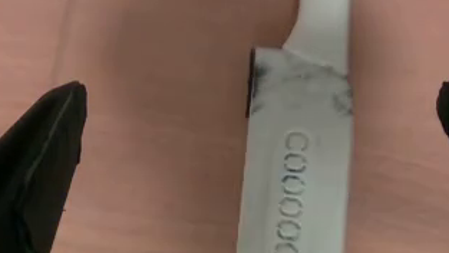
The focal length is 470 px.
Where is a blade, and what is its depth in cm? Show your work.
Position in the image: (300, 107)
Edges: (251, 97), (351, 105)
Apparent size = √((351 - 251)² + (105 - 97)²) = 100 px
Real size ≈ 4.5 cm
Distance from the camera = focal length × real size / apparent size = 470 × 4.5 / 100 = 21.1 cm
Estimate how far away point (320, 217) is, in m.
0.199
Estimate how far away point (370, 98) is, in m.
0.227
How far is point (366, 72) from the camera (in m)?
0.231
